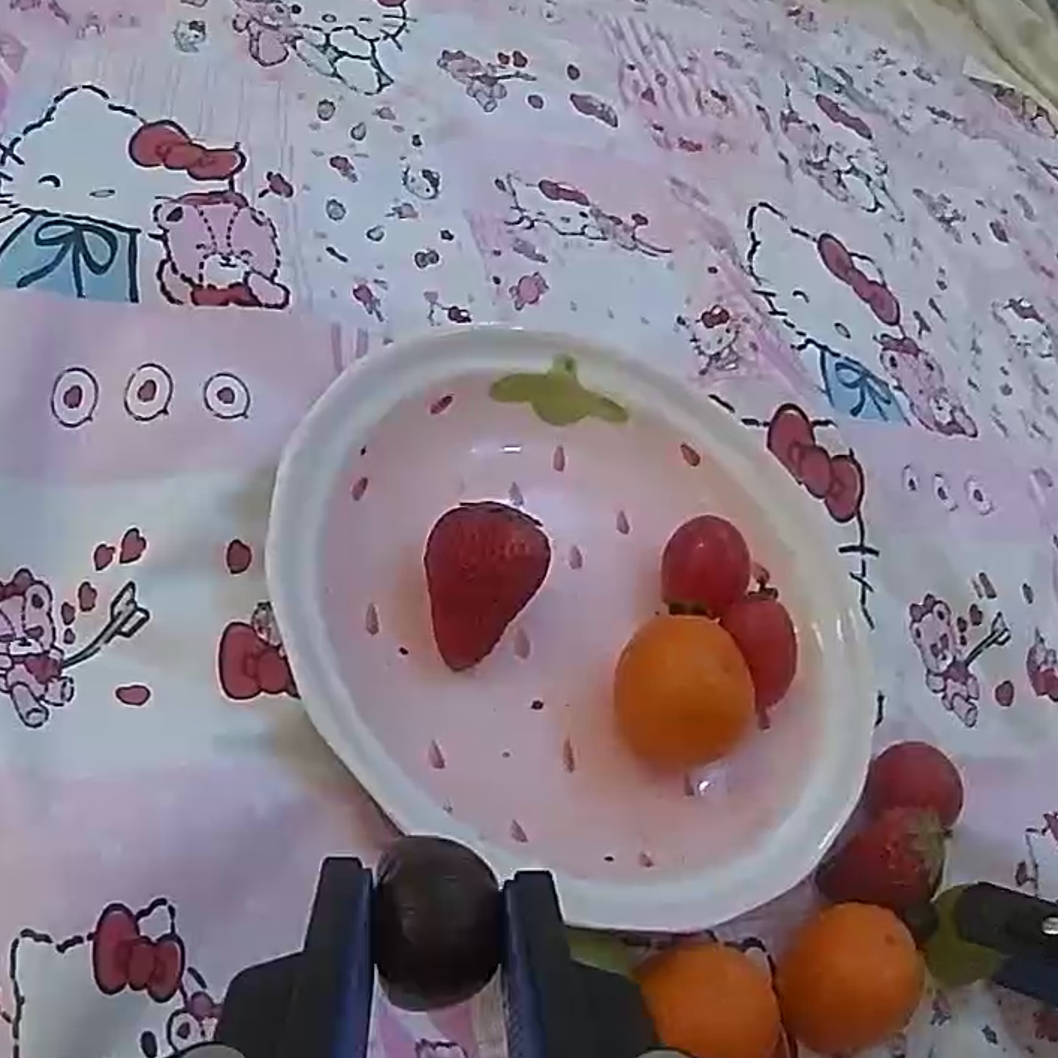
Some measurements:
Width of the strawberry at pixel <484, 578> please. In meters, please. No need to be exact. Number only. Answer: 0.03
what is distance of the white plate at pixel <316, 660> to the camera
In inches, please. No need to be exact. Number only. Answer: 9
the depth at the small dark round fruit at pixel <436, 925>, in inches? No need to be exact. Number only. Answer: 4
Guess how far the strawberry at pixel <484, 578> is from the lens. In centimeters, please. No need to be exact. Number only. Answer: 25
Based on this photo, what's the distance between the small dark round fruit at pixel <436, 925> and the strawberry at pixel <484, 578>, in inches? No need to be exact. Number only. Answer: 6
